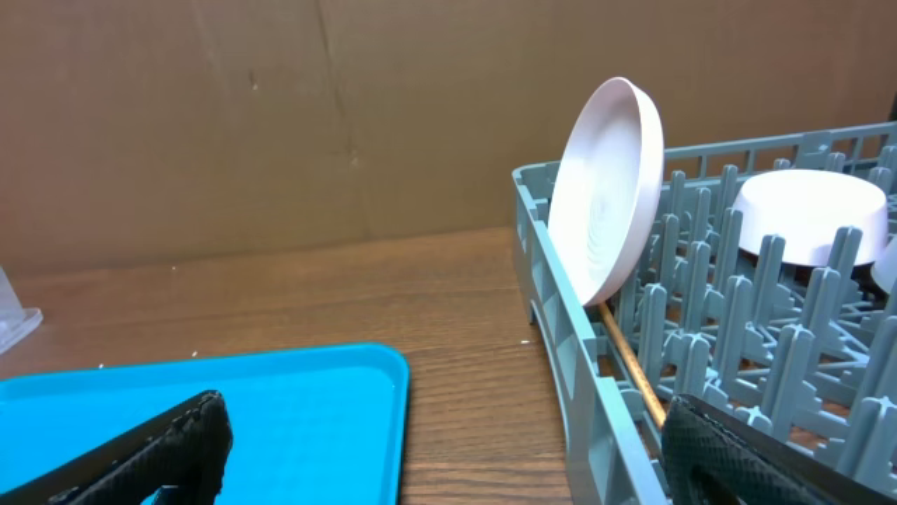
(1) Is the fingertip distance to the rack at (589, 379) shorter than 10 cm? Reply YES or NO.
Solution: NO
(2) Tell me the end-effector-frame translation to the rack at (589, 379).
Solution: right by 7.0 cm, then down by 7.7 cm, then forward by 10.3 cm
